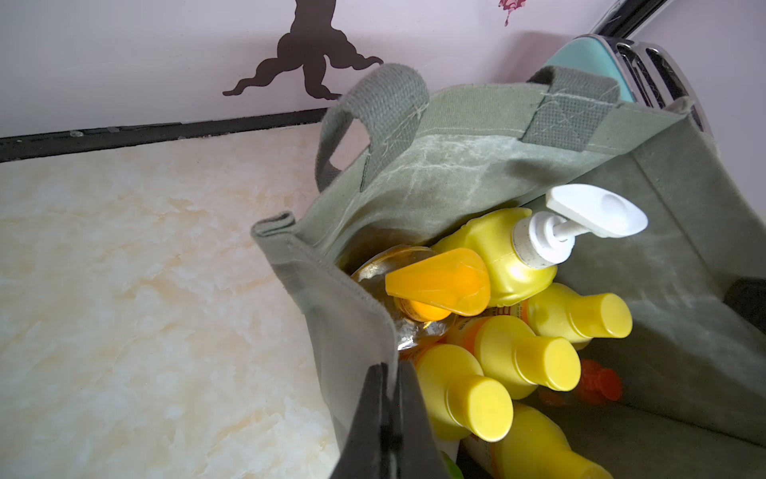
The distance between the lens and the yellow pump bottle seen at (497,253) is 8 in.
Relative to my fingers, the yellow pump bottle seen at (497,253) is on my right.
